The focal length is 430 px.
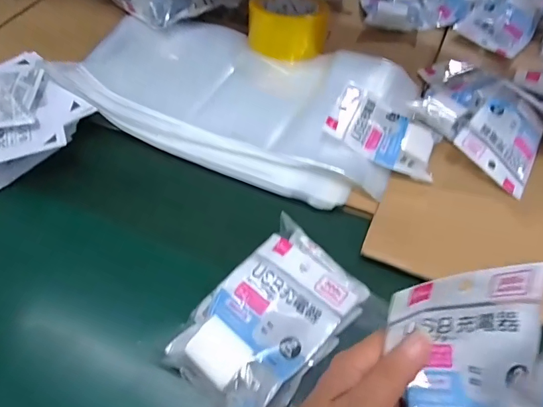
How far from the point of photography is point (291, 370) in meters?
0.316

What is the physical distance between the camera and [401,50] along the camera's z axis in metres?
0.629

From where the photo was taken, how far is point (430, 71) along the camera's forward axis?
1.929ft

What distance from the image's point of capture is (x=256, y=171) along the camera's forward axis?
18.68 inches

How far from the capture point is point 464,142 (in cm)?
46.2

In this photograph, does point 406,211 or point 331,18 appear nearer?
point 406,211

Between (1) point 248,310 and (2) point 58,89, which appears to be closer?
(1) point 248,310

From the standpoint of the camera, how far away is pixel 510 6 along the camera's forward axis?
2.060 feet

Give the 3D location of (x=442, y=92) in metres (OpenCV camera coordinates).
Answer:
(0.225, -0.146, 0.550)

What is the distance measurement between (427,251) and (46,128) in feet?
1.400

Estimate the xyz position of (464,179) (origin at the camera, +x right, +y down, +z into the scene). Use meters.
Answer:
(0.217, -0.027, 0.469)

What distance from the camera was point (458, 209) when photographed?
0.424m

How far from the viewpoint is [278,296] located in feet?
1.132

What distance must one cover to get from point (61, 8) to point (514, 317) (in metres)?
0.818

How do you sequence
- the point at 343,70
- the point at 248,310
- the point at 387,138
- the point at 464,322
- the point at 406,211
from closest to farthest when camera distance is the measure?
the point at 464,322
the point at 248,310
the point at 406,211
the point at 387,138
the point at 343,70

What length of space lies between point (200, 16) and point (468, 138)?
425 millimetres

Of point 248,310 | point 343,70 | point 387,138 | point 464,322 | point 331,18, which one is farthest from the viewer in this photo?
point 331,18

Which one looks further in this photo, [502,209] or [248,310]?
[502,209]

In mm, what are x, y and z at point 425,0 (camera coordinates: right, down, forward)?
(250, -329, 676)

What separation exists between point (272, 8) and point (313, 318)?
17.83 inches

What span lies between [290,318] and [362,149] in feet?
0.707

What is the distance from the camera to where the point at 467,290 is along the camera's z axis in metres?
0.238

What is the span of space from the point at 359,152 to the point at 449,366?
262mm
